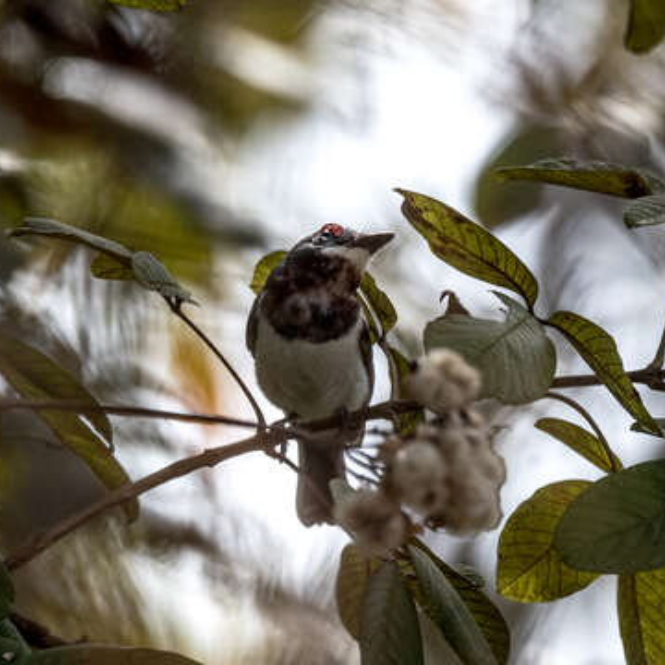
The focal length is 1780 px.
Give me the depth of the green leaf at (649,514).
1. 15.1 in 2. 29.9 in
2

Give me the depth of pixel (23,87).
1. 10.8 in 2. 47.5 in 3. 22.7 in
2

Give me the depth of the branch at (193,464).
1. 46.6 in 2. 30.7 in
2

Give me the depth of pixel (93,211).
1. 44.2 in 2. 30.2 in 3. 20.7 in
1

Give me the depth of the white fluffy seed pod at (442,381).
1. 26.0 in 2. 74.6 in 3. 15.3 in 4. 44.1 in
1

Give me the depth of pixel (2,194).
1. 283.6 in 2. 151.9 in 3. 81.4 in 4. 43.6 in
4

